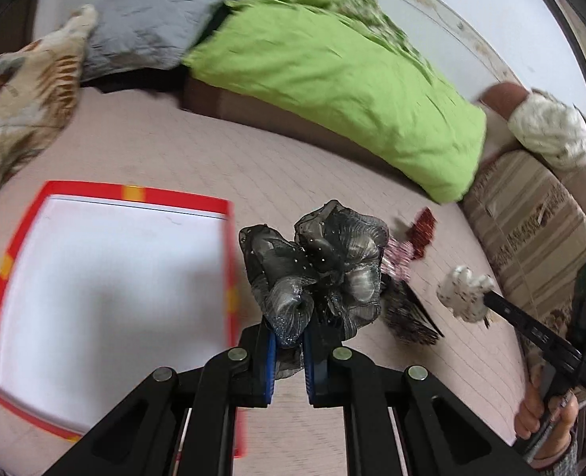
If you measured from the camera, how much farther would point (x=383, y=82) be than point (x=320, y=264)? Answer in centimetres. 27.2 centimetres
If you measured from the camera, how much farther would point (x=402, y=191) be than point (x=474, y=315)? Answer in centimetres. 31.9 centimetres
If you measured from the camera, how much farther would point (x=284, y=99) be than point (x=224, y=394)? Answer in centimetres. 34.8 centimetres
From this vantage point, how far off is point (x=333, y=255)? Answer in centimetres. 12.6 centimetres
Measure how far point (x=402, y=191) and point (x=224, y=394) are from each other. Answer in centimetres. 58.6 centimetres
